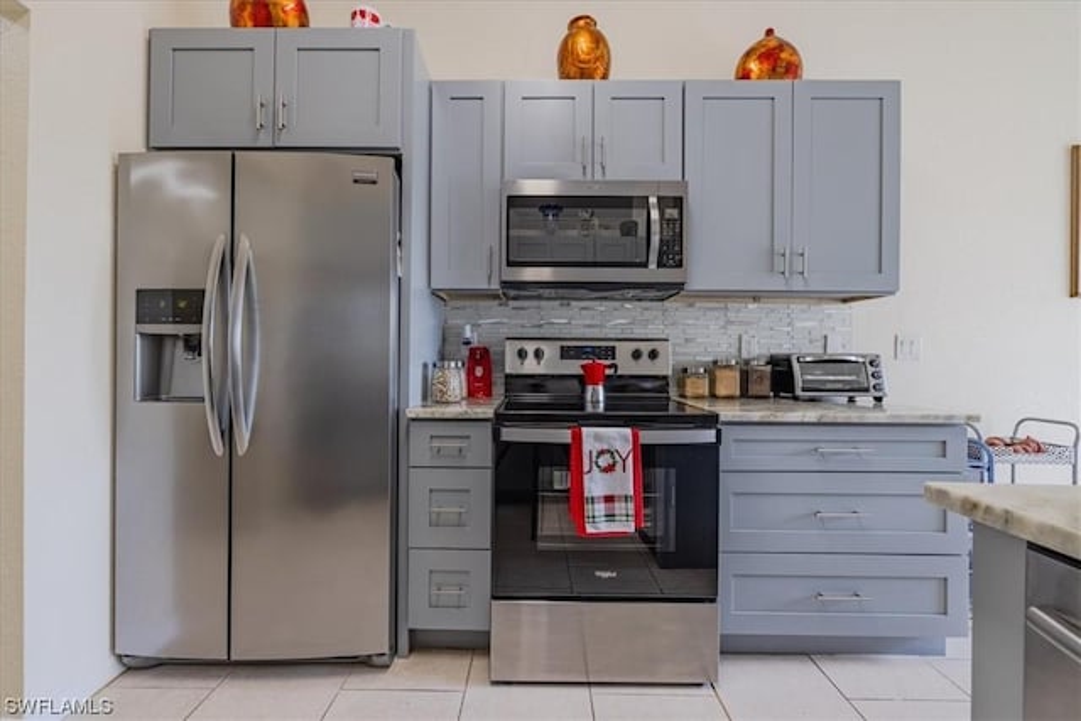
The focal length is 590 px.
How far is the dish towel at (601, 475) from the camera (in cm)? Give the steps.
Endpoints: (606, 427), (606, 537)
Actual size ≈ 34.7 cm
Apparent size = 537 - 427 = 110 px
Distance from the camera = focal length * actual size / apparent size = 590 * 34.7 / 110 = 186.1 cm
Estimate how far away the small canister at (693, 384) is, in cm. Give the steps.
Endpoints: (676, 382), (709, 382)
Actual size ≈ 14.6 cm
Apparent size = 709 - 676 = 33 px
Distance from the camera = focal length * actual size / apparent size = 590 * 14.6 / 33 = 261.0 cm
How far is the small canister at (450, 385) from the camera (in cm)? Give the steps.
Endpoints: (447, 360), (447, 404)
Actual size ≈ 17.5 cm
Apparent size = 404 - 360 = 44 px
Distance from the camera = focal length * actual size / apparent size = 590 * 17.5 / 44 = 234.7 cm
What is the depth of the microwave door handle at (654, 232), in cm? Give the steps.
Endpoints: (654, 195), (653, 269)
Actual size ≈ 28.1 cm
Apparent size = sqrt((654 - 653)^2 + (269 - 195)^2) = 74 px
Distance from the camera = focal length * actual size / apparent size = 590 * 28.1 / 74 = 224.0 cm
